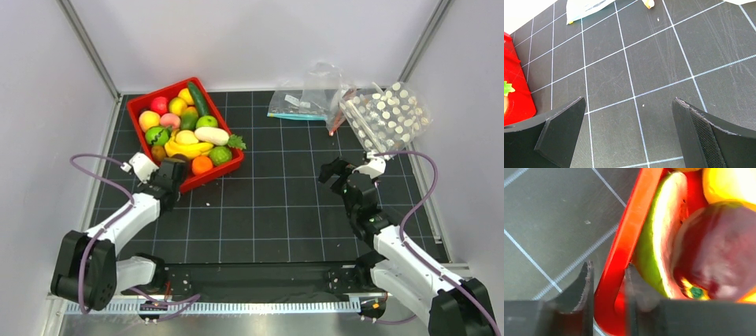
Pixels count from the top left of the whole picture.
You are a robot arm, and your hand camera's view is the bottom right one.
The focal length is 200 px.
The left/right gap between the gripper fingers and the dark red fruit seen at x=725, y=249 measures 0.078 meters to the right.
